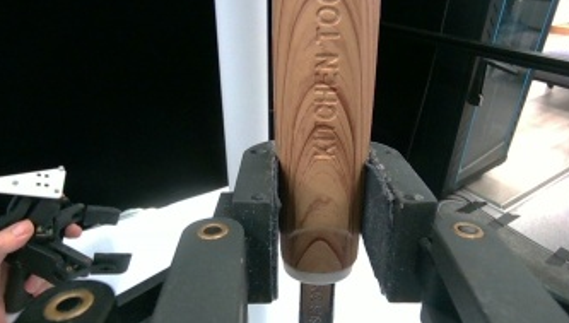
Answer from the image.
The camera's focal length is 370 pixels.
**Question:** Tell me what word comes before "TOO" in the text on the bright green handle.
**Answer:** The handle is brown; it says "KITCHEN".

**Question:** Depth estimate for the wooden handle at [325, 118], please. Report lengths in m.
**Answer:** 0.09 m

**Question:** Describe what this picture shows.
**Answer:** A black gripper holds a brown wood-grain handle with raised lettering above a white surface, with a person's hand near another black device on the left.

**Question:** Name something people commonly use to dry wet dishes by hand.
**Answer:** A dish towel

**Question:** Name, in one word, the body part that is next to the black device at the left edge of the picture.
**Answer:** Hand

